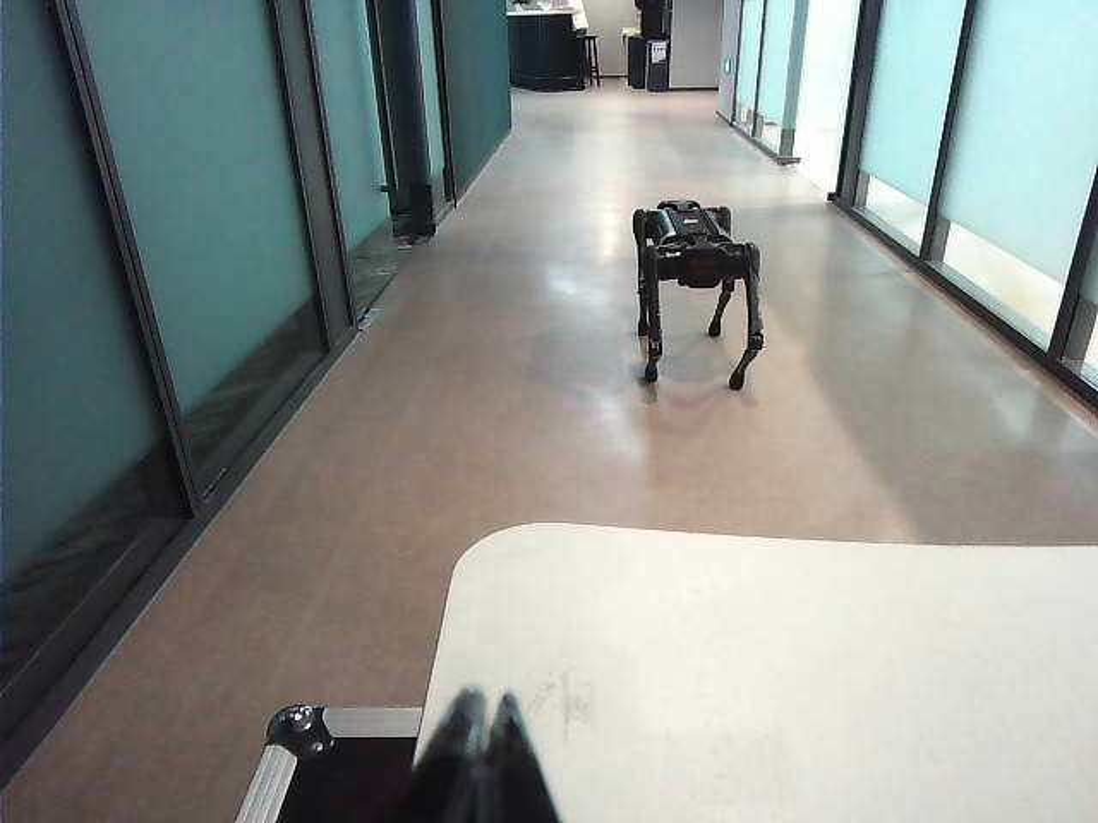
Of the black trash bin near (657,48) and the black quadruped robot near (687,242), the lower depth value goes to the black quadruped robot.
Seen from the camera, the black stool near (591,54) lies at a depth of 7.187 m.
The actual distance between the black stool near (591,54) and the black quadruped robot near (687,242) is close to 5.809 m.
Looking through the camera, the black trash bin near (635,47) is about 7.080 m away.
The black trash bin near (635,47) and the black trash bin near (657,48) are 0.218 m apart.
